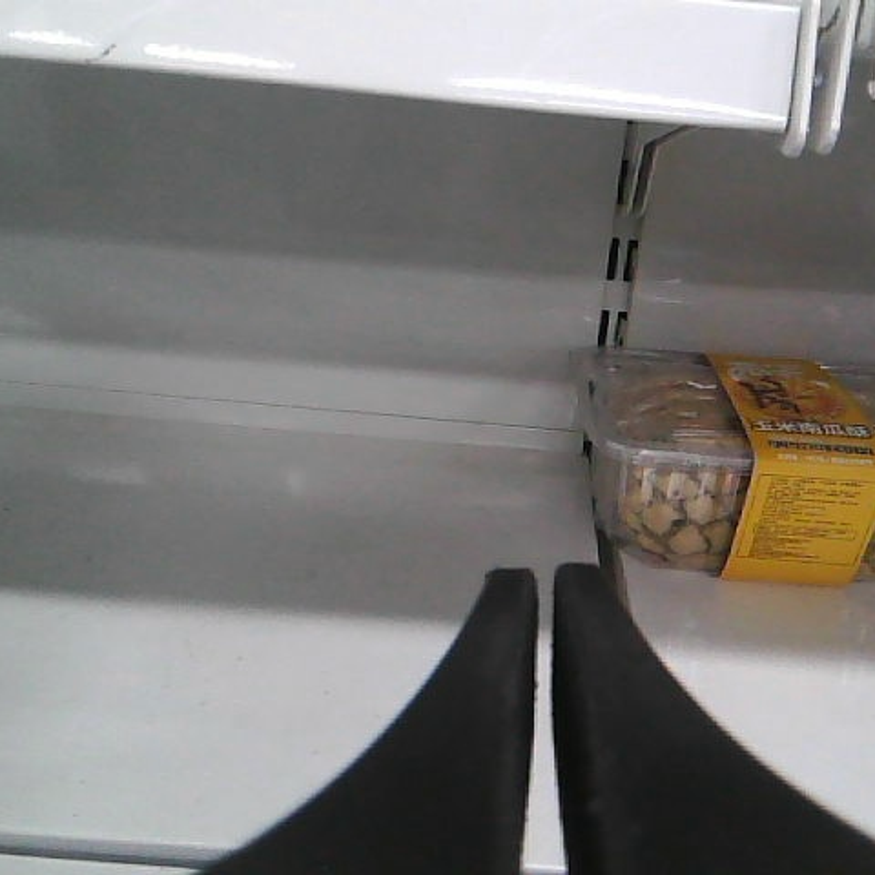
(1) What distance is the yellow label located at [795, 465] from the camera at?
A: 46.4 cm B: 21.7 cm C: 212.7 cm D: 99.3 cm
Solution: A
(2) which way to nudge the arm for the yellow label located at [795, 465], left or right
A: right B: left
Solution: A
